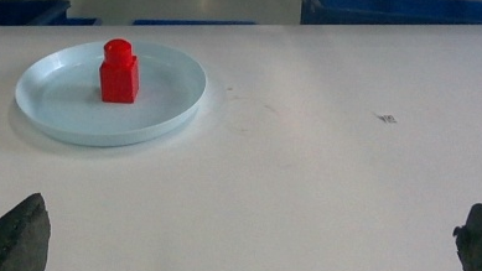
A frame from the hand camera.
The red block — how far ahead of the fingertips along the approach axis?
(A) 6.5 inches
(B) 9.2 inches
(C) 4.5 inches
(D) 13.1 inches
(D) 13.1 inches
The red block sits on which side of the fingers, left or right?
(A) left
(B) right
(A) left
